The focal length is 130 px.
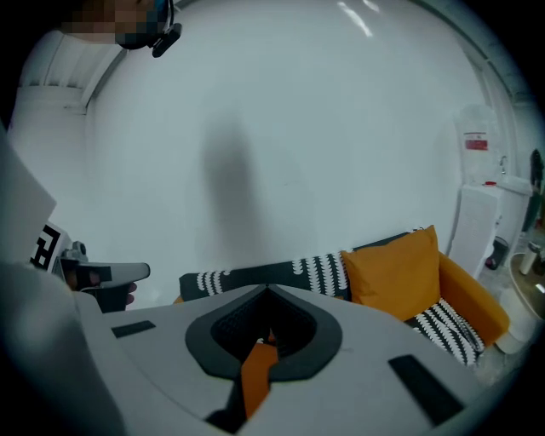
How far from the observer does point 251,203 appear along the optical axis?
0.520 metres

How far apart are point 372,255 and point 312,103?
0.599 m

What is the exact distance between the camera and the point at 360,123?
35.8 cm

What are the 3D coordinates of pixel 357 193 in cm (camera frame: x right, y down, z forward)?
(34.1, -10.9, 45.5)

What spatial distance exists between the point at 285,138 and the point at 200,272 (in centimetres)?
80.7

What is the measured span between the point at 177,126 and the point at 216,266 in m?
0.721

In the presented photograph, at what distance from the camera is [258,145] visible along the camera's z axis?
1.434 ft

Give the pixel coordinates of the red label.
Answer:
[475,142]

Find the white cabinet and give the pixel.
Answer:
(473, 223)

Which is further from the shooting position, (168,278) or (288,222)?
(168,278)

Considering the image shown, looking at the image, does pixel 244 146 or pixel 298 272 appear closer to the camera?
pixel 244 146

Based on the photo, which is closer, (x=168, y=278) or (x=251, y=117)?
(x=251, y=117)

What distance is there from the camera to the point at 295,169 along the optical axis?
1.494ft

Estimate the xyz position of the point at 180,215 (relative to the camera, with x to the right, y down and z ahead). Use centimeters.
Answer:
(-46.5, -2.5, 57.8)

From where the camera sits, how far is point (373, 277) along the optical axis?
36.9 centimetres

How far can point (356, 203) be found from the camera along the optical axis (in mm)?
470

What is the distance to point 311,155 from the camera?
0.430 metres

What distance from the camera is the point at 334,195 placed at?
0.471 m

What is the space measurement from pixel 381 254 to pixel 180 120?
3.270ft
